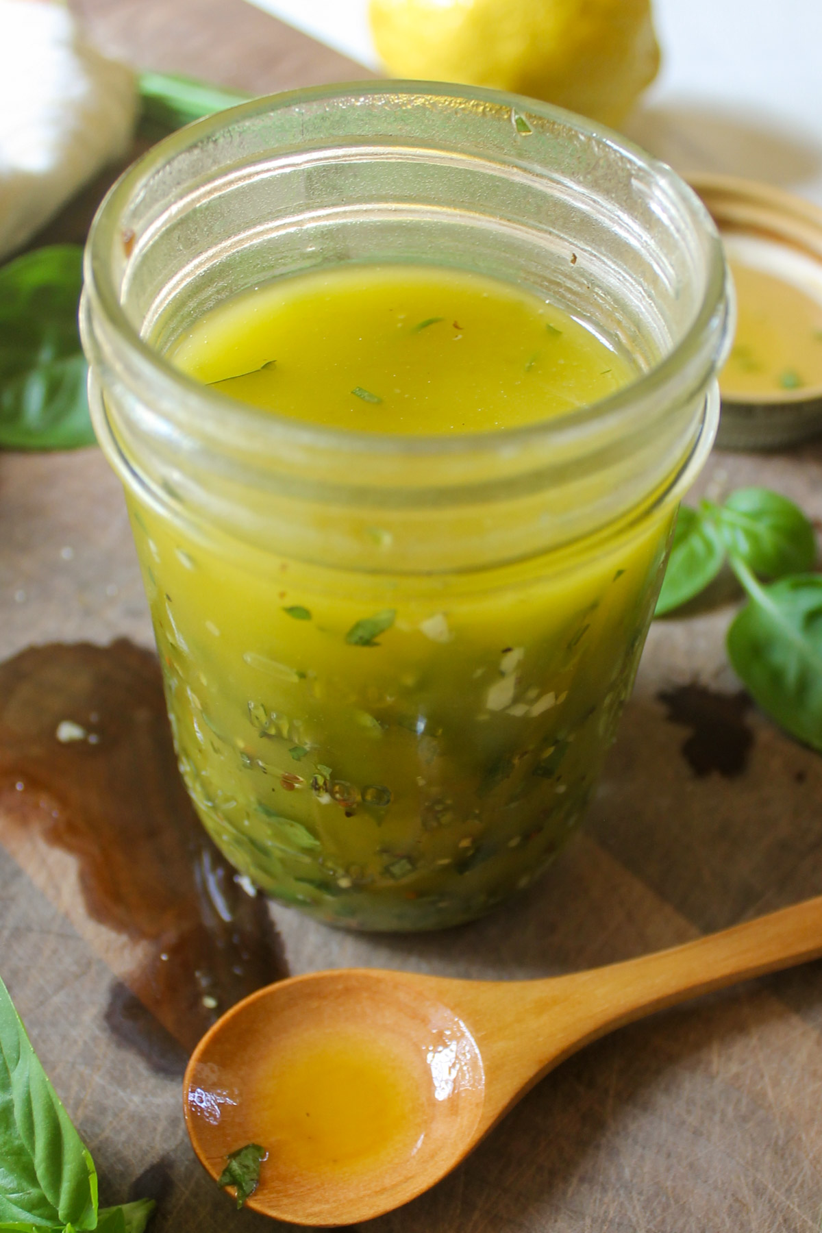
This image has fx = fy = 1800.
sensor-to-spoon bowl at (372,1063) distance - 25 cm
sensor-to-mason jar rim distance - 19 cm
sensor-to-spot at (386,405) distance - 23 cm
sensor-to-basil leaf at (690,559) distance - 30 cm
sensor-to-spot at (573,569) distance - 21 cm
